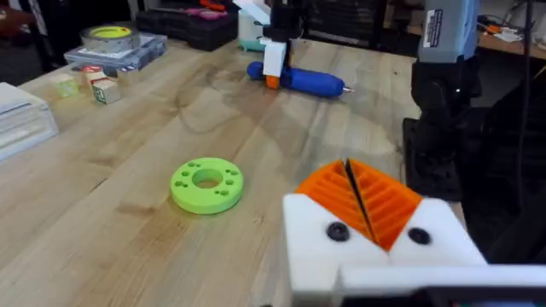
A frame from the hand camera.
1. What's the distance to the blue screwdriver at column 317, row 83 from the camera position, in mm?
609 mm
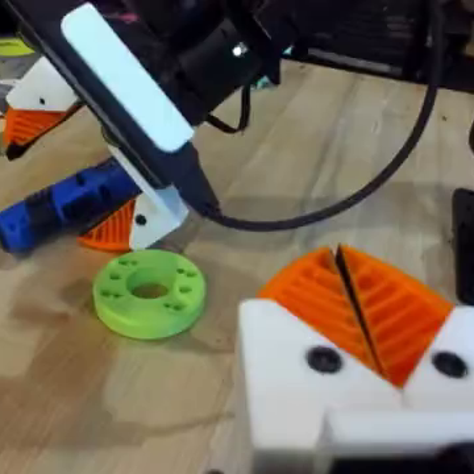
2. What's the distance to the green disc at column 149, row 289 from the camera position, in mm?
397 mm
